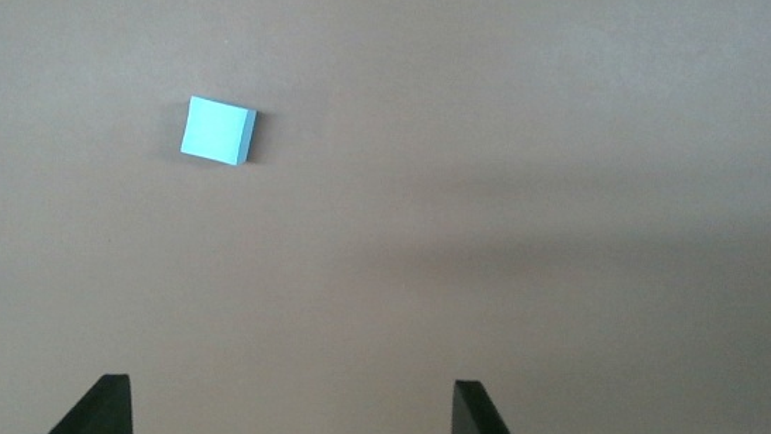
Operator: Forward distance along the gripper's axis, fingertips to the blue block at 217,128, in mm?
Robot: Around 408 millimeters forward.
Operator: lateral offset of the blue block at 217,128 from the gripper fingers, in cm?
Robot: From here, 10.3 centimeters to the left.
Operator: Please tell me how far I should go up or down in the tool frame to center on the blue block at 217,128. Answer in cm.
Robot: The gripper should go 10.5 centimeters up.
